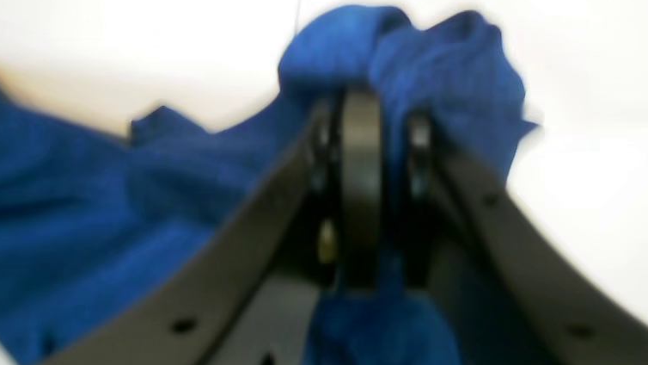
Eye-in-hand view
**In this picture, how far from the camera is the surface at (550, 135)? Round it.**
Roughly 0.25 m.

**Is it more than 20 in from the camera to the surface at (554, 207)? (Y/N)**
N

